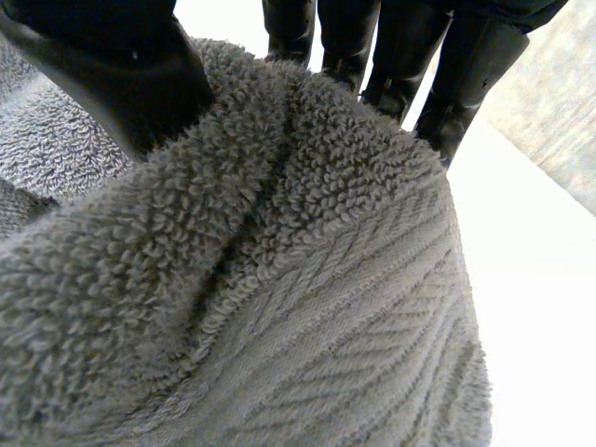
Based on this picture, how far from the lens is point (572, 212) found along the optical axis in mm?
493

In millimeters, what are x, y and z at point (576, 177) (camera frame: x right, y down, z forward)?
(391, -60, 503)

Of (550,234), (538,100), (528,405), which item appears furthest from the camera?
(538,100)

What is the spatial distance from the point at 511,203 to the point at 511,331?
0.206 meters

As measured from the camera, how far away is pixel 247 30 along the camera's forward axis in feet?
1.649

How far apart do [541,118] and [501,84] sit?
0.083 m

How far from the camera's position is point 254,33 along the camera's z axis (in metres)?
0.501

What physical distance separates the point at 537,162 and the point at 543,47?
162mm

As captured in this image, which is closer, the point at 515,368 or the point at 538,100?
the point at 515,368

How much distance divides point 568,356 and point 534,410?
0.253ft

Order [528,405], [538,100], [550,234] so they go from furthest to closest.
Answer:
[538,100]
[550,234]
[528,405]

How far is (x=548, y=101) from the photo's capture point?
0.518m

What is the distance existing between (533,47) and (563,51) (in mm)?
42

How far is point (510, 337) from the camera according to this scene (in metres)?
0.281

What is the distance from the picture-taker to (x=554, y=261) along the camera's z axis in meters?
0.382

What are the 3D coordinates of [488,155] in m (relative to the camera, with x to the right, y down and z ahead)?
(0.275, -0.093, 0.518)

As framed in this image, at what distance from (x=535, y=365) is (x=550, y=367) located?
0.016 metres

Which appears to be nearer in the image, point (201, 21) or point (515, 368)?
point (515, 368)

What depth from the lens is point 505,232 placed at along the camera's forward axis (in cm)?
38.5

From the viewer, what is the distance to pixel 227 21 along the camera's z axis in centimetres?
50.3

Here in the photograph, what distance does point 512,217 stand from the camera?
1.360ft

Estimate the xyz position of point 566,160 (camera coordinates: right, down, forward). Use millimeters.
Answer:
(382, -84, 510)
